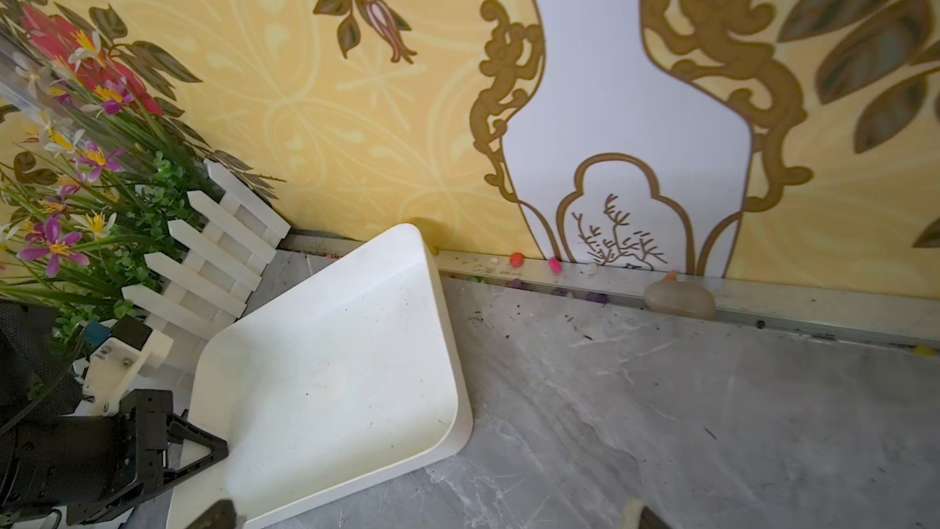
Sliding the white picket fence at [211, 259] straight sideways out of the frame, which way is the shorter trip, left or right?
left
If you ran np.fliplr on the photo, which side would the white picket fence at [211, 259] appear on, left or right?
right
